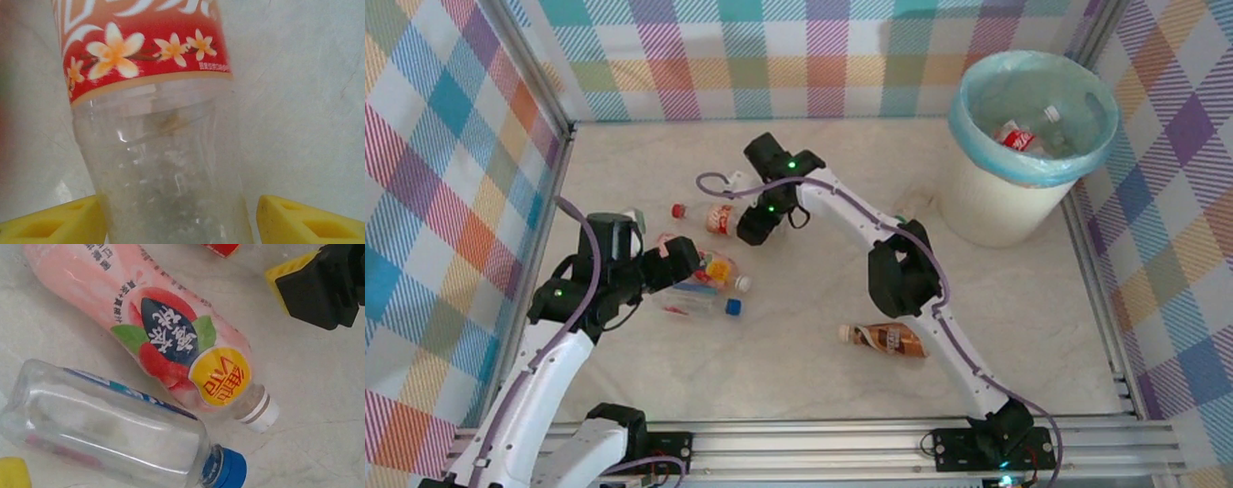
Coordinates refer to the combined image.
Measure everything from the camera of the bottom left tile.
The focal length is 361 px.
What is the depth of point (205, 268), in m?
0.314
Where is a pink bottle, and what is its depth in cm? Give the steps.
Pixel: (138, 325)
Edges: (127, 350), (183, 286)
Span in pixels = √((183 − 127)² + (350 − 286)²) = 85 px
Real span ≈ 5.6 cm
Distance = focal length × real span / span in pixels = 361 × 5.6 / 85 = 23.8 cm
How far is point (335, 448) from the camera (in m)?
0.337
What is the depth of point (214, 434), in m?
0.291
